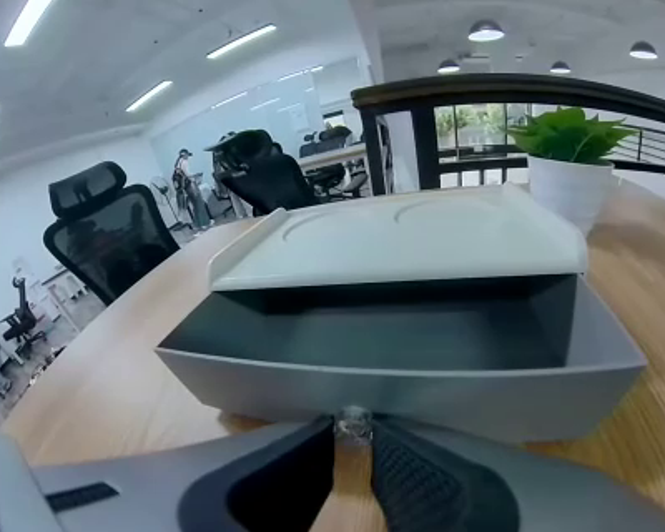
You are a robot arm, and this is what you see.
Q: What's the range from the camera to point (511,386)? Use cm. Answer in JSON.
A: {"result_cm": 9.2}
Q: camera to point (334,59) longer than camera to point (235,230)? Answer in JSON.
A: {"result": true}
Q: How far is point (529,238) located from point (334,59)? Use cm. Answer in JSON.
A: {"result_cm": 510.9}
Q: From the camera's point of view, is point (529,238) or point (453,163) farther away? Answer in JSON.
A: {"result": "point (453,163)"}
Q: Ranking point (423,72) and point (559,155) by distance from the camera, which comes out farther? Answer in JSON.
A: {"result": "point (423,72)"}
